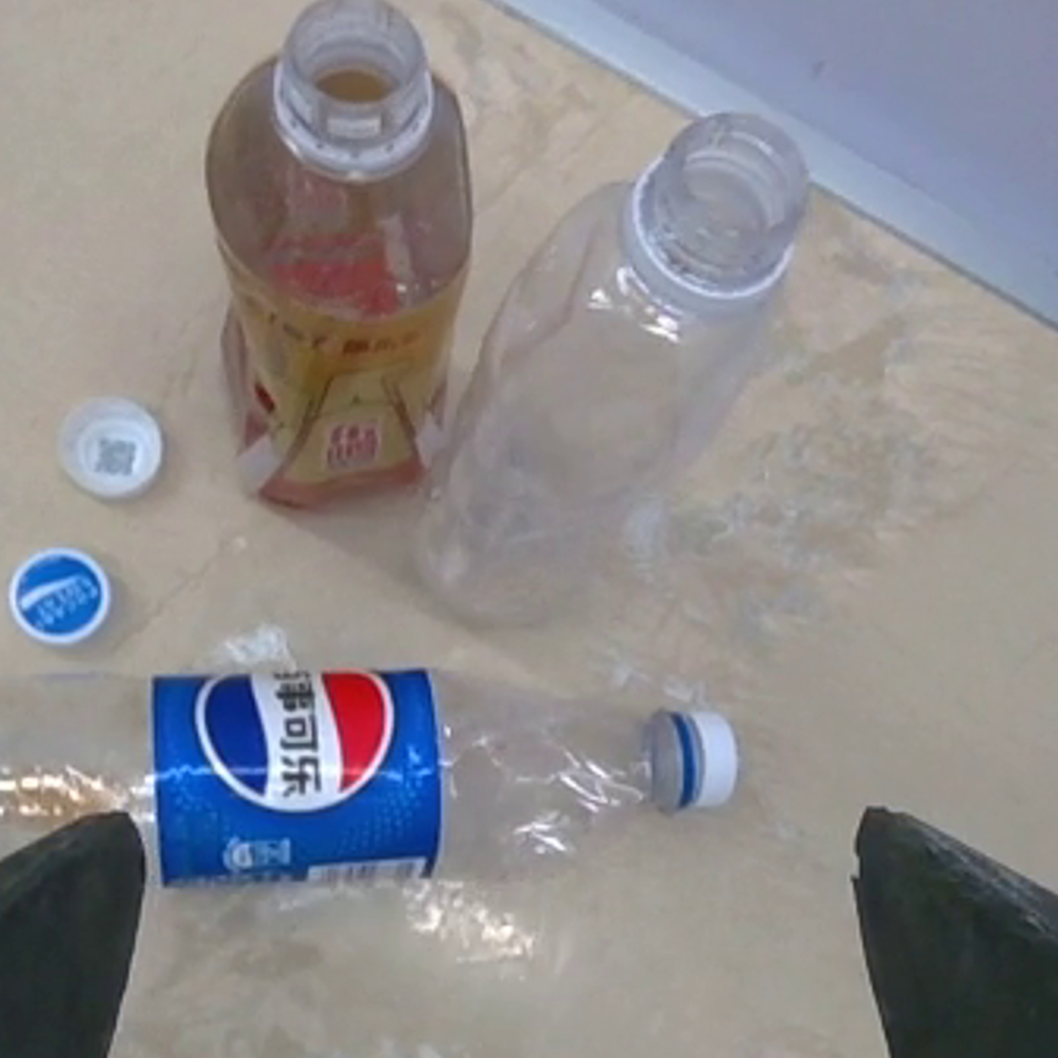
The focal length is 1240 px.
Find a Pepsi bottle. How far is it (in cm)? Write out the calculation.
Position in the image: (344, 776)
Edges: (311, 670), (315, 878)
Span in the image = sqrt((315 - 311)^2 + (878 - 670)^2) = 208 px
Real span ≈ 5.7 cm
Depth = focal length * real span / span in the image = 1240 * 5.7 / 208 = 34.0 cm
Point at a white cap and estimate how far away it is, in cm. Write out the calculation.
Position in the image: (108, 439)
Edges: (61, 448), (162, 448)
Span in the image = 162 - 61 = 101 px
Real span ≈ 3.0 cm
Depth = focal length * real span / span in the image = 1240 * 3.0 / 101 = 36.8 cm
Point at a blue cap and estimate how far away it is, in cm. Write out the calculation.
Position in the image: (58, 596)
Edges: (11, 596), (111, 596)
Span in the image = 111 - 11 = 100 px
Real span ≈ 2.9 cm
Depth = focal length * real span / span in the image = 1240 * 2.9 / 100 = 36.0 cm
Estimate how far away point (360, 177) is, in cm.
24.3
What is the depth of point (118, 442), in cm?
38.2
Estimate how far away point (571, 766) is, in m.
0.368
